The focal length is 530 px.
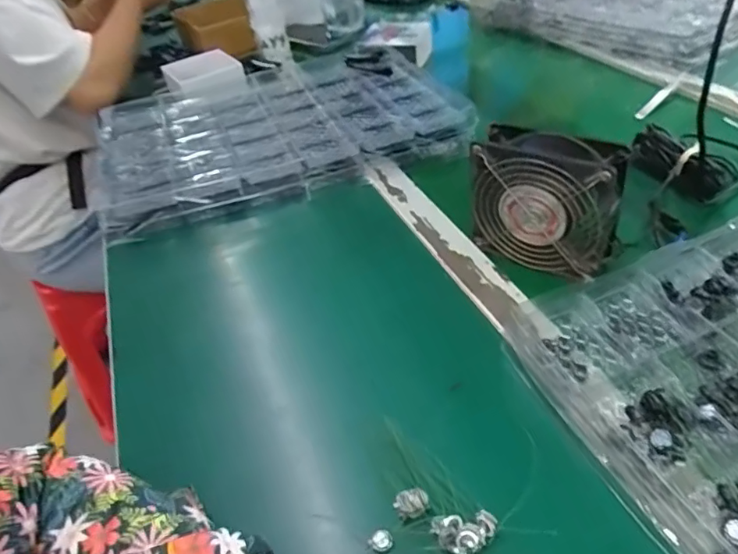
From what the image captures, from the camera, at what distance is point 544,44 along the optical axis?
0.97 meters

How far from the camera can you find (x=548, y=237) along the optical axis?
0.46m

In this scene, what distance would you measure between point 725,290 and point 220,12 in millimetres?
1022

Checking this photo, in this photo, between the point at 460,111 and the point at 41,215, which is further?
the point at 41,215

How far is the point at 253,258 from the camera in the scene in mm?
630

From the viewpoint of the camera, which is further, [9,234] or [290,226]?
[9,234]

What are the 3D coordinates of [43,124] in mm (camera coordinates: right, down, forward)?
(-535, -250, 877)

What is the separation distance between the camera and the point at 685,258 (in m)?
0.44

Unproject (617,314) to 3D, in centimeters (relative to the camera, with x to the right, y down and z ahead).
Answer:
(18.9, 2.8, 40.7)

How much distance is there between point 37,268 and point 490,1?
1.01 m

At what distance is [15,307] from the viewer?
5.619ft

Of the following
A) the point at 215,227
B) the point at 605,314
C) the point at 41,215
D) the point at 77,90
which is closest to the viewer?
the point at 605,314

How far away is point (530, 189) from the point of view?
44.3 cm

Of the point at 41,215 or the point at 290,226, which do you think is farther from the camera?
the point at 41,215

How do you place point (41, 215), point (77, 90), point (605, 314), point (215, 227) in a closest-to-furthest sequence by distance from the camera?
point (605, 314) < point (215, 227) < point (77, 90) < point (41, 215)

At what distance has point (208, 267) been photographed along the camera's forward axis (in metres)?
0.63

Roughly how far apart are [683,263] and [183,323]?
0.55 metres

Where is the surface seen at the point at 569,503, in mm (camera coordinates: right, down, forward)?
(117, 132, 311)

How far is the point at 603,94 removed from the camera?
91.5cm

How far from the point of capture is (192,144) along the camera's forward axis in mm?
682

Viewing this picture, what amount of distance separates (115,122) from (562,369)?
710 mm

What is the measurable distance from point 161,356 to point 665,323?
579mm

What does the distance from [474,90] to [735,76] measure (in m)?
0.50
